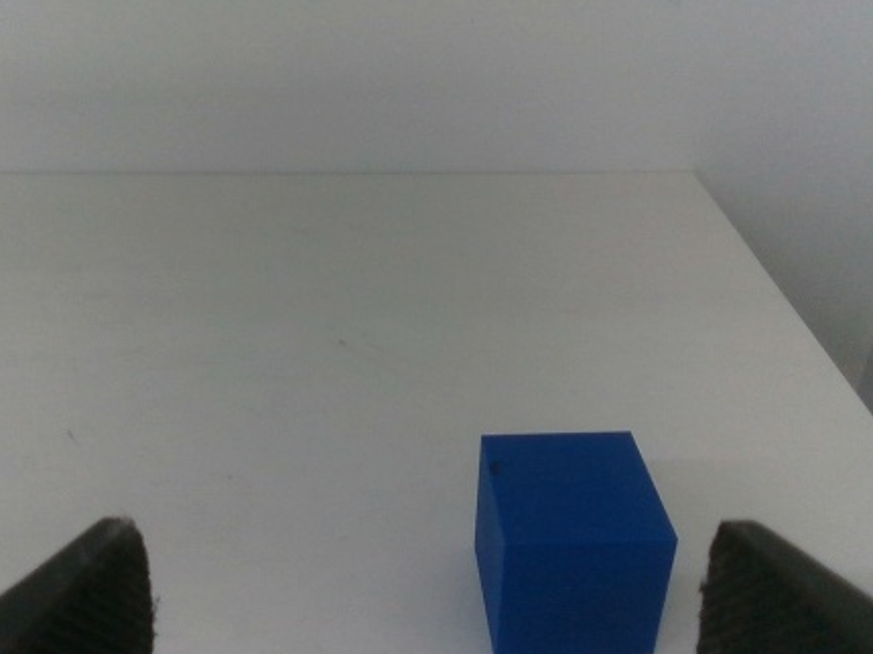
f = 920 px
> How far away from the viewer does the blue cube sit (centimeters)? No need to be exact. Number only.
26
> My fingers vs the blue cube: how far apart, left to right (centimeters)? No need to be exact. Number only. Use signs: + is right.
5
